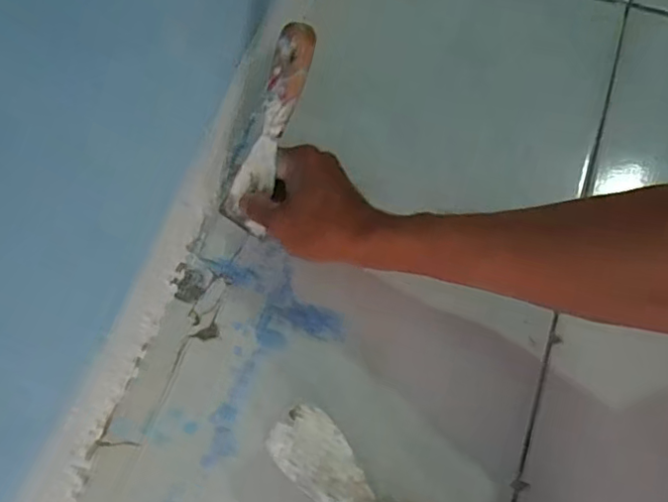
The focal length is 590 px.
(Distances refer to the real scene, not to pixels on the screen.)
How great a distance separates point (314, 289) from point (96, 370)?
6.94 inches

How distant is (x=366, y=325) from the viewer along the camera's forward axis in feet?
1.522

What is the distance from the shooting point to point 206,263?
0.490m

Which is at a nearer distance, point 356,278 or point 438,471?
point 438,471

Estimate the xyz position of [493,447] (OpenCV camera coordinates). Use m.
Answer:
(0.115, 0.142, 0.428)

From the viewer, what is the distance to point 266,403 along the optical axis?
0.442 m

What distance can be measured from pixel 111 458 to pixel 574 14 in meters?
0.582

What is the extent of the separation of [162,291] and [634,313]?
34.0cm

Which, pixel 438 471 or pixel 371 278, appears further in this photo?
pixel 371 278

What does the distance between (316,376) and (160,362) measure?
12.2cm

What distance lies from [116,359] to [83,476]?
3.33 inches

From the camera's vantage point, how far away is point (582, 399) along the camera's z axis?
44.0 cm

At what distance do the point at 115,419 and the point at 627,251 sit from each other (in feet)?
1.205

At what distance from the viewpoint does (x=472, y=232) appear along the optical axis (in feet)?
1.265

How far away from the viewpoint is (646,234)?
0.327m

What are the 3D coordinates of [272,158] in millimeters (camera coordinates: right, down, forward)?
(-48, -72, 457)

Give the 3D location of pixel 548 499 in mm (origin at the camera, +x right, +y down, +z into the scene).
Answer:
(150, 174, 413)

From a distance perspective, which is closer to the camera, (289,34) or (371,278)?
(289,34)

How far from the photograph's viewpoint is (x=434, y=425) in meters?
0.432

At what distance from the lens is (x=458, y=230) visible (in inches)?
15.39

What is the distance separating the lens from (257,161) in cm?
46.5
